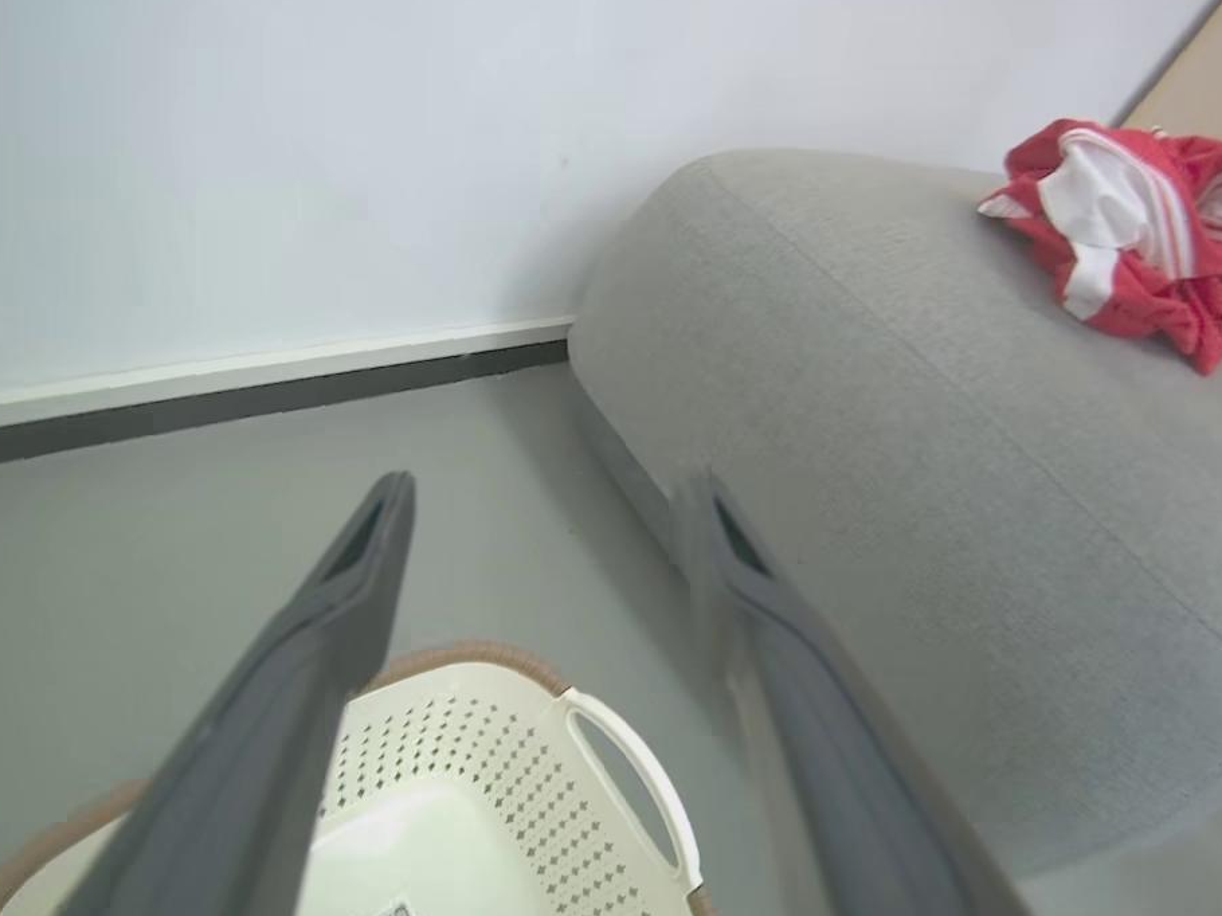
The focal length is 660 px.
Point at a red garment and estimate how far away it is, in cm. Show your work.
Position in the image: (1187, 229)
Endpoints: (1123, 336), (1207, 139)
Span in pixels = sqrt((1207 - 1123)^2 + (336 - 139)^2) = 214 px
Real span ≈ 12.9 cm
Distance from the camera = focal length * real span / span in pixels = 660 * 12.9 / 214 = 39.8 cm
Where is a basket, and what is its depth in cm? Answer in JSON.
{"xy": [477, 830], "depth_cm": 39.5}
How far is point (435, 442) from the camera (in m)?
0.612
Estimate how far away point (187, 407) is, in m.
0.523
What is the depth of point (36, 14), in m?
0.304
